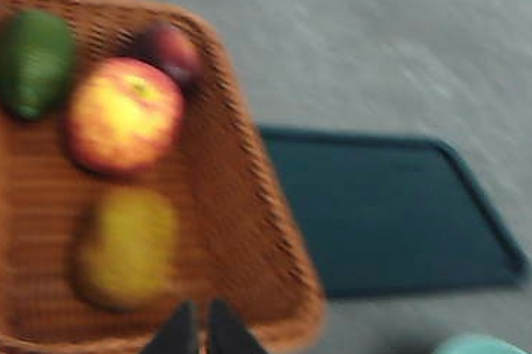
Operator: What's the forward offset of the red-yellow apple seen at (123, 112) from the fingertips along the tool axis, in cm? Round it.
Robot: roughly 28 centimetres
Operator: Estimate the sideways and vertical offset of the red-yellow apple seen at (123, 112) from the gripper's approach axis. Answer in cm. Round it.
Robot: left by 5 centimetres, down by 4 centimetres
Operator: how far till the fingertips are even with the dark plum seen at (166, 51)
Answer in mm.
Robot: roughly 348 millimetres
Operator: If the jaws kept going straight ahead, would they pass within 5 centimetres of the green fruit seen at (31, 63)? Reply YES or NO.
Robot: NO
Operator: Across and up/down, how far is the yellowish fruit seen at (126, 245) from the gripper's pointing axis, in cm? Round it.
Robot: left by 4 centimetres, down by 9 centimetres
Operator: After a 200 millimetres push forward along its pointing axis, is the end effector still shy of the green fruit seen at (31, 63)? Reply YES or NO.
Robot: YES
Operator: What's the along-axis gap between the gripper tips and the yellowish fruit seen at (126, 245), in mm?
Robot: roughly 208 millimetres
